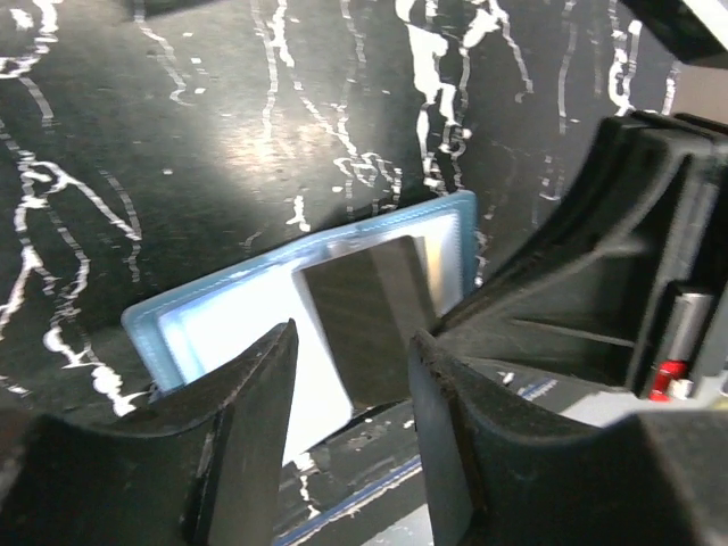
From this vantage point, how far off is the spot at pixel (544, 396), in inches? Answer in a sentence.

The spot at pixel (544, 396) is at a depth of 14.4 in.

depth from camera for the spot at pixel (251, 274)
Report lengths in inches. Answer in a sentence.

In camera coordinates, the spot at pixel (251, 274) has a depth of 7.1 in.

What's the range from the camera to the spot at pixel (605, 298), in inches? Answer in a sentence.

The camera is separated from the spot at pixel (605, 298) by 6.9 in.

